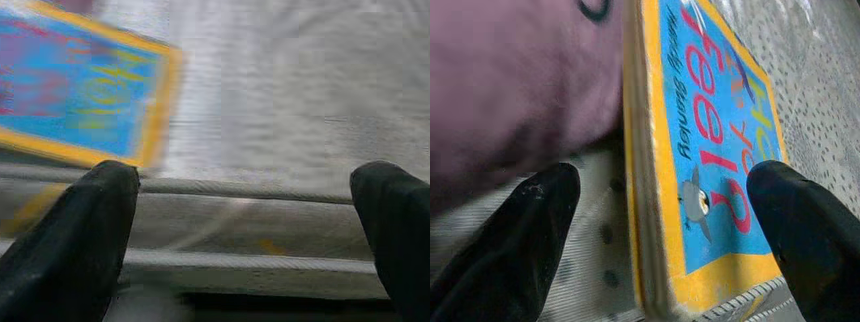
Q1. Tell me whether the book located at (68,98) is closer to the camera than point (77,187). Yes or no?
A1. no

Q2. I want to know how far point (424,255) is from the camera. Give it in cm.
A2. 6.8

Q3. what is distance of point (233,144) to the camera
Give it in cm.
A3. 28.7

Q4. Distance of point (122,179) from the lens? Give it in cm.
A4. 8.6

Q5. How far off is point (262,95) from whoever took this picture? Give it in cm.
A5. 32.4

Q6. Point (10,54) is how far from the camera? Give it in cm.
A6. 26.5

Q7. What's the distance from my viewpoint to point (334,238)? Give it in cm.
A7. 28.2

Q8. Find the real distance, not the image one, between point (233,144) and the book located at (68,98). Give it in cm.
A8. 14.0

